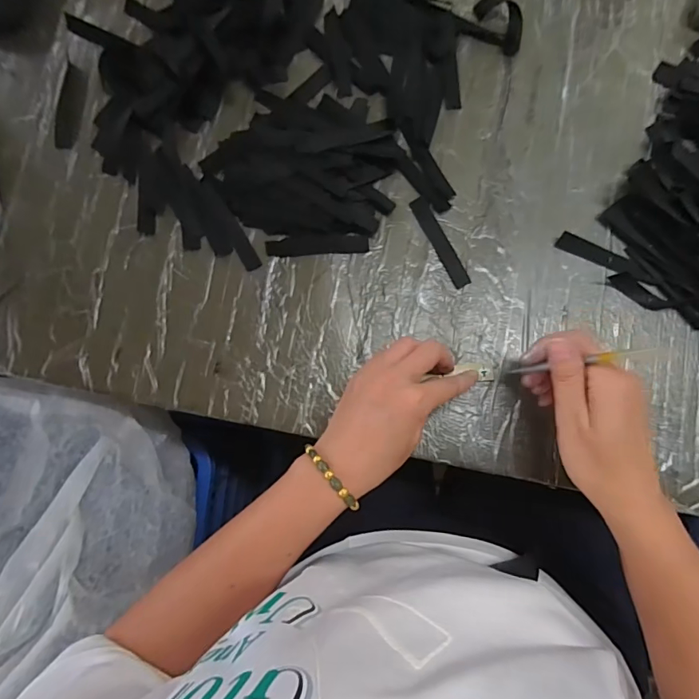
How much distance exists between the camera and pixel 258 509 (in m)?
0.330

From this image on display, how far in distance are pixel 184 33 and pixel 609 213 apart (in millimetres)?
426

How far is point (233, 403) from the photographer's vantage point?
389 millimetres

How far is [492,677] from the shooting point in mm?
208

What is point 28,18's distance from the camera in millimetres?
453

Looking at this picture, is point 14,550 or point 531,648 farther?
point 14,550

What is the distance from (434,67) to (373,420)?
0.342 metres

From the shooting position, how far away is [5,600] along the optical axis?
1.147 feet

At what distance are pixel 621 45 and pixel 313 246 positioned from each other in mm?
352

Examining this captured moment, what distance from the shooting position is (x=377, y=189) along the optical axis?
410mm

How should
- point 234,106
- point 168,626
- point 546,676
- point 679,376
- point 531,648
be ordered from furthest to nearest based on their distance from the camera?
point 234,106
point 679,376
point 168,626
point 531,648
point 546,676

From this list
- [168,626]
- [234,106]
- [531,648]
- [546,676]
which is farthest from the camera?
[234,106]

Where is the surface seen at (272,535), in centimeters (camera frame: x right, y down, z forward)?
(-5.4, 13.2, 32.0)

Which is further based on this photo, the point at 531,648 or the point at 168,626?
the point at 168,626

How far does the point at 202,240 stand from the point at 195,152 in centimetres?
8.7

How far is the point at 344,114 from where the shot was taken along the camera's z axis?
420 millimetres

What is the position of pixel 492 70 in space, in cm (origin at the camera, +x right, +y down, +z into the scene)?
(13.8, -26.7, 42.6)

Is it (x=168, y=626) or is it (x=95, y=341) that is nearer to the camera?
(x=168, y=626)

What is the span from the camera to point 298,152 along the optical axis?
0.401 metres

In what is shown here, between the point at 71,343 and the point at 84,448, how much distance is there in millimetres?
97

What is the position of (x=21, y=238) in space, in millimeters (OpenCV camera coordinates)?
(-304, -103, 422)

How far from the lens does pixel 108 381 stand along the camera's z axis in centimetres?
39.7

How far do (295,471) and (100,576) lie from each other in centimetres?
20.2
